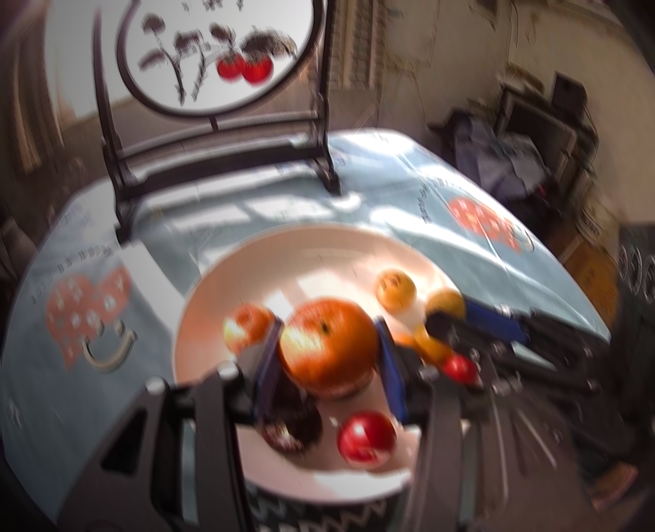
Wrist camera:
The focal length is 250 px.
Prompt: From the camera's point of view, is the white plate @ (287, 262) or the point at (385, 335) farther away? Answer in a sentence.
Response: The white plate @ (287, 262), it's more distant.

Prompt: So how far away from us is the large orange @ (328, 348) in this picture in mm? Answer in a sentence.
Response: It's 92 millimetres away.

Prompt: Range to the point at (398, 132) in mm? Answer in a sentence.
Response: I'd estimate 1068 millimetres.

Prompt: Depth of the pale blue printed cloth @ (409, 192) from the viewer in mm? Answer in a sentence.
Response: I'd say 387 millimetres.

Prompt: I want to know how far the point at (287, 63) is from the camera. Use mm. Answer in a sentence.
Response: It's about 265 millimetres away.

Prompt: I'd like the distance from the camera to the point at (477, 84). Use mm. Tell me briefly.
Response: Depth: 974 millimetres.

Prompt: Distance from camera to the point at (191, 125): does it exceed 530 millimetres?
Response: yes

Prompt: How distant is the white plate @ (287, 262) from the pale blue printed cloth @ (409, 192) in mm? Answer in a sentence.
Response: I get 245 millimetres.

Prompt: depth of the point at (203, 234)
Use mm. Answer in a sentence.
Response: I'd say 292 millimetres.

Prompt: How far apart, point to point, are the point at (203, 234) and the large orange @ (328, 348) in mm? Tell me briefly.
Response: Around 263 millimetres, point to point.

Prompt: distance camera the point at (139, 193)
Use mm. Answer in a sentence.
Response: It's 309 millimetres away.

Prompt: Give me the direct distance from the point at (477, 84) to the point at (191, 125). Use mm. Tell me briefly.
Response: Around 1456 millimetres.

